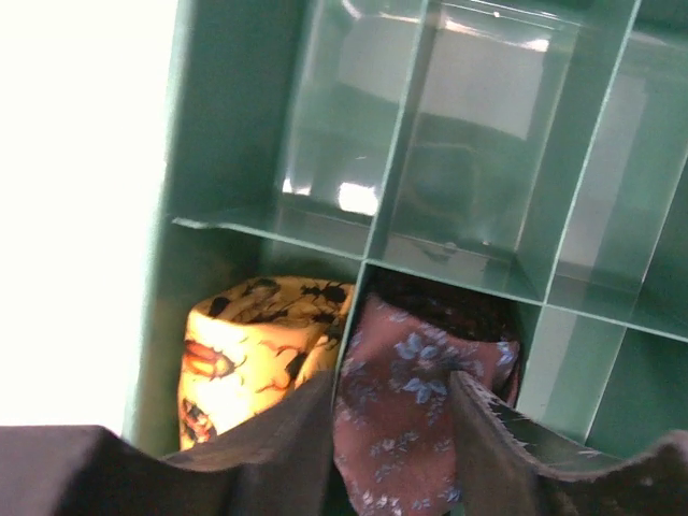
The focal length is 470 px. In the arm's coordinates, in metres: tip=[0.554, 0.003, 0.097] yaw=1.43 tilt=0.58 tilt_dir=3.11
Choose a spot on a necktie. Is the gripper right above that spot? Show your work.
Necktie: pixel (263, 330)
Spot straight below the gripper: (390, 377)
Gap right in the picture: about -0.040 m
Gap up in the picture: about 0.014 m
Picture right, in the arm's axes = (cos(yaw), sin(yaw)) = (cos(1.43), sin(1.43)) = (0.140, 0.990)
Picture up, in the arm's axes = (-sin(yaw), cos(yaw)) = (-0.990, 0.140)
Move = gap right * picture right + gap up * picture up = -0.040 * (0.140, 0.990) + 0.014 * (-0.990, 0.140) = (-0.019, -0.038) m
Goal = tip + move = (0.554, 0.003) + (-0.019, -0.038) = (0.535, -0.035) m
Length of the move = sqrt((-0.019)^2 + (-0.038)^2) = 0.042 m
Lined up (within 0.02 m)? 0.042 >= 0.02, so no
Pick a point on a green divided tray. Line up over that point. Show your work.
Green divided tray: pixel (568, 156)
Spot straight below the gripper: (390, 377)
Gap right in the picture: about 0.060 m
Gap up in the picture: about 0.069 m
Picture right, in the arm's axes = (cos(yaw), sin(yaw)) = (cos(1.43), sin(1.43)) = (0.140, 0.990)
Picture up, in the arm's axes = (-sin(yaw), cos(yaw)) = (-0.990, 0.140)
Move = gap right * picture right + gap up * picture up = 0.060 * (0.140, 0.990) + 0.069 * (-0.990, 0.140) = (-0.060, 0.069) m
Goal = tip + move = (0.554, 0.003) + (-0.060, 0.069) = (0.494, 0.072) m
Length of the move = sqrt((-0.060)^2 + 0.069^2) = 0.091 m
Lined up before the move (within 0.02 m)? 0.091 >= 0.02, so no
